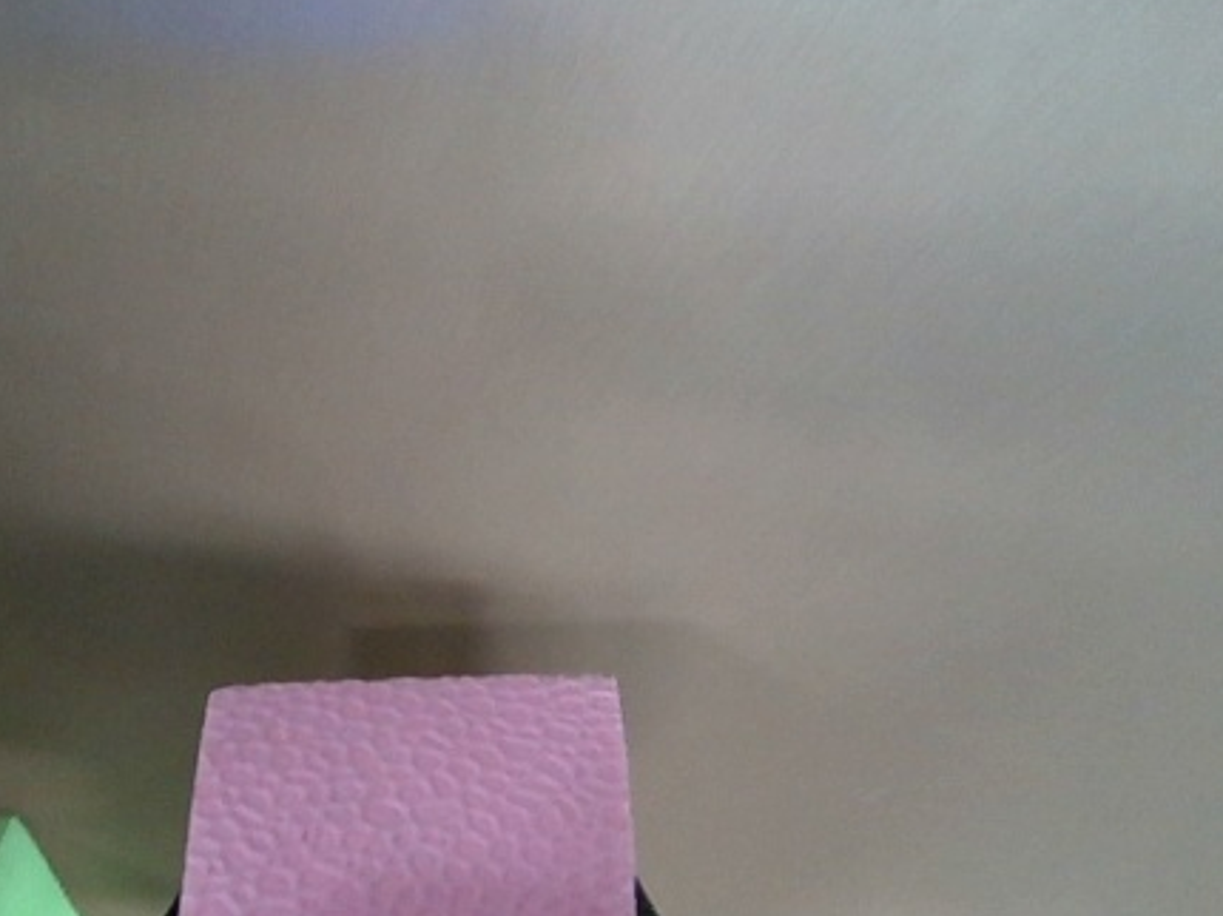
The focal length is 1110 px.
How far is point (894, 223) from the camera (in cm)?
16.6
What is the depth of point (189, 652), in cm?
19.8
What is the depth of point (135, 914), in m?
0.227
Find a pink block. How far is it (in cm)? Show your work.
Location: (410, 883)
Endpoints: (182, 889), (631, 873)
Size in pixels = sqrt((631 - 182)^2 + (889 - 873)^2) = 449 px
Actual size ≈ 5.2 cm
Depth = focal length * actual size / size in pixels = 1110 * 5.2 / 449 = 12.9 cm
